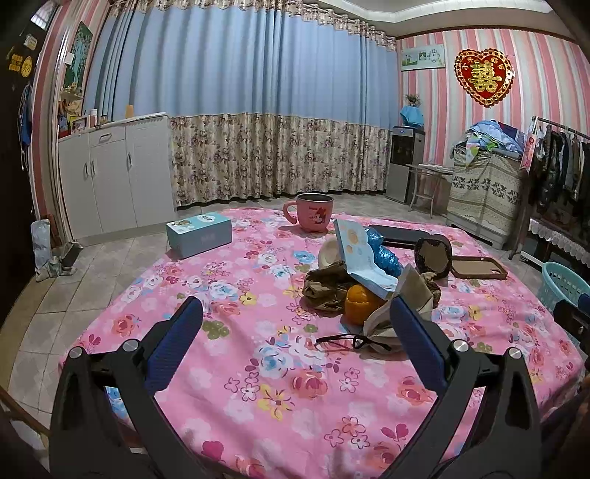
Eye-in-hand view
pixel of the blue plastic wrapper: <384, 252>
can see the light-blue card package: yes
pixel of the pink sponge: not in this picture
camera depth of the tissue box at <199, 234>: 36.4 cm
range offset point <370, 97> behind point <447, 104>: 47.0 cm
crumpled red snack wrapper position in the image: not in this picture
point <226, 324> z distance from camera: 22.6 cm
pink floral cloth (x, y): <258, 369>
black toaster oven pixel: not visible
